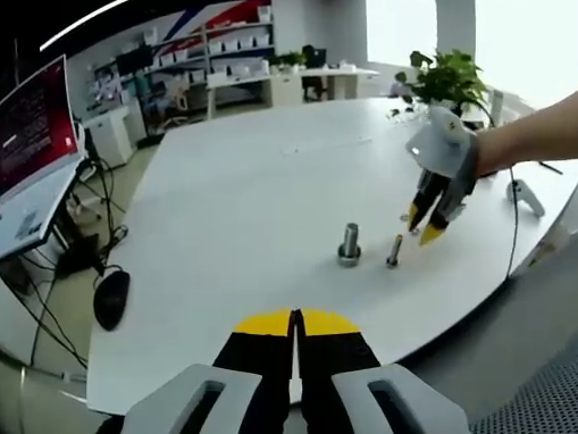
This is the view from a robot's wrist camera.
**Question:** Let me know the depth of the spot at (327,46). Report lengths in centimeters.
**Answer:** 453.6 cm

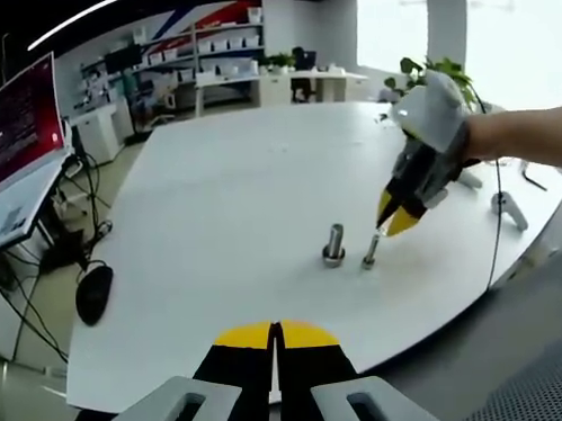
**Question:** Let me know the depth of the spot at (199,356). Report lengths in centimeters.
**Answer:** 23.7 cm

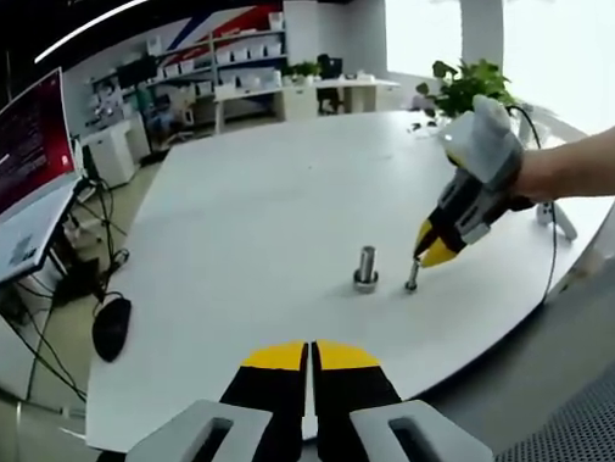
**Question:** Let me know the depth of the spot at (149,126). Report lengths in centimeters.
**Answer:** 349.8 cm

